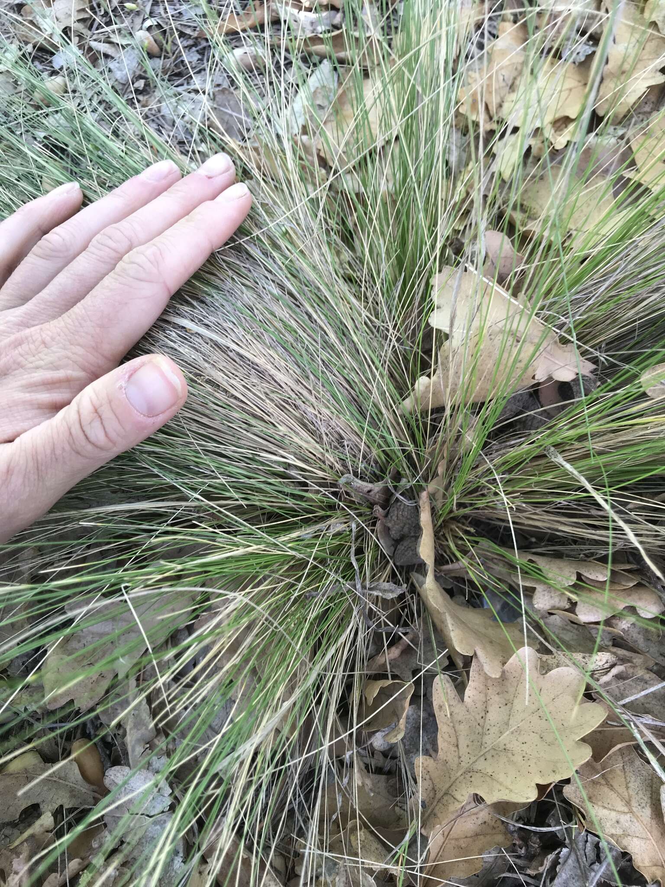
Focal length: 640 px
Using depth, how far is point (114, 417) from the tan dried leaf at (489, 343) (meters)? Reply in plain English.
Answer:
Around 0.137 m, point to point.
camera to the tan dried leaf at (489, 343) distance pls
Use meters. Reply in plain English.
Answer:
Roughly 0.231 m.
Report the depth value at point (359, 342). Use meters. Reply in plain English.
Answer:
The depth is 0.259 m.
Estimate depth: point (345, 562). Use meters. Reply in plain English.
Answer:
It's roughly 0.253 m from the lens.
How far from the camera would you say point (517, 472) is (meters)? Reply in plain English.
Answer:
The depth is 0.237 m.
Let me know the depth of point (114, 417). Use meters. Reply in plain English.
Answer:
It's about 0.229 m away.
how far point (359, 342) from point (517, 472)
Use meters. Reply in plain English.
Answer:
About 0.080 m.
